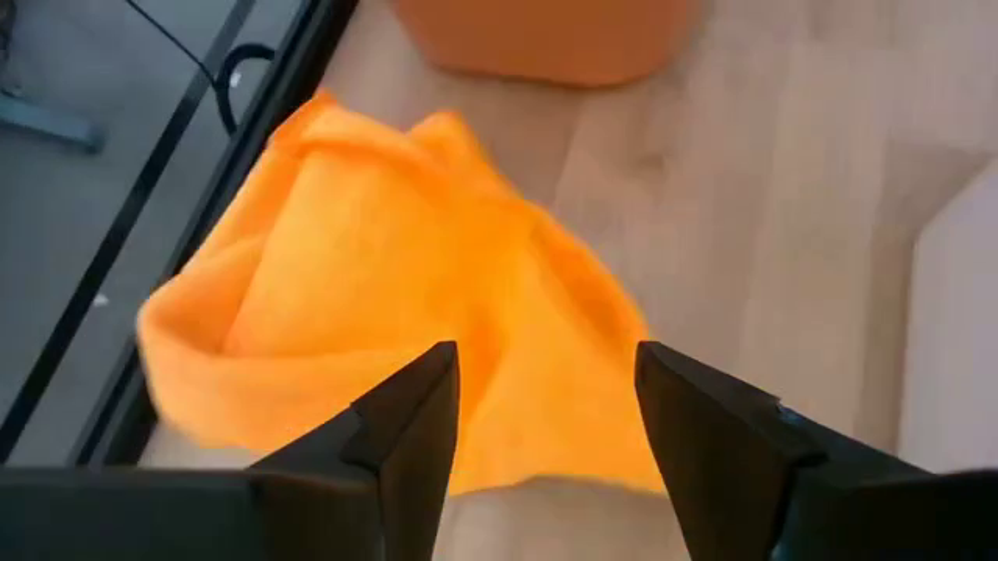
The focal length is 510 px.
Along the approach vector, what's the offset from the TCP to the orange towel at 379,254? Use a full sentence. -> Projected onto the approach axis, the distance from the fingertips to the orange towel at 379,254 comes to 106 mm.
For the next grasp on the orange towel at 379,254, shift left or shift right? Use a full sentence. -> From the hand's current position, the orange towel at 379,254 is to the left.
